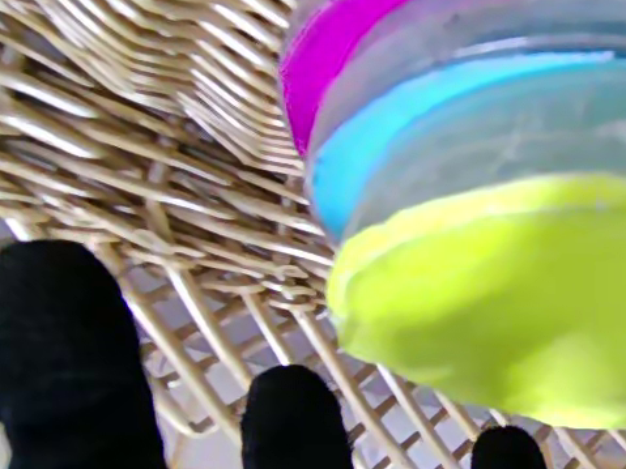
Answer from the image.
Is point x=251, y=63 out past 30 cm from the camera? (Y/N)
N.
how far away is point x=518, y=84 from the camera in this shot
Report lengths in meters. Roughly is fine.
0.08 m.
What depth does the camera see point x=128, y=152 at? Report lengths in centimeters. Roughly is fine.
16 cm.
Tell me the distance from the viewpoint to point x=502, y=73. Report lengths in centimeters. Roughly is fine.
8 cm.
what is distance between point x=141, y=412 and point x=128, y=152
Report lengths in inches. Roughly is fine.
3 in.
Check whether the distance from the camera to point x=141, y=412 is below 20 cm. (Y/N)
Y.
